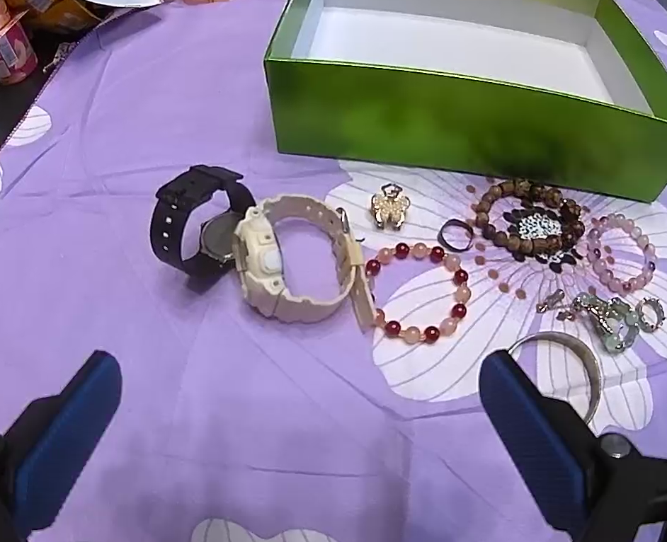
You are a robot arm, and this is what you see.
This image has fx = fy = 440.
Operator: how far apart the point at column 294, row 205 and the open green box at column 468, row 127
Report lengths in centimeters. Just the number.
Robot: 10.7
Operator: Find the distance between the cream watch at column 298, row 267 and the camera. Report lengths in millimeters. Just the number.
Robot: 230
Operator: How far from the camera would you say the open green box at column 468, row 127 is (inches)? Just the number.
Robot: 8.9
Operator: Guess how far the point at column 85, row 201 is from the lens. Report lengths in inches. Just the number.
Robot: 9.8
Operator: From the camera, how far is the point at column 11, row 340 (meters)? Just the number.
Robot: 0.202
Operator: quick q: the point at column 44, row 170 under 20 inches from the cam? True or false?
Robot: true
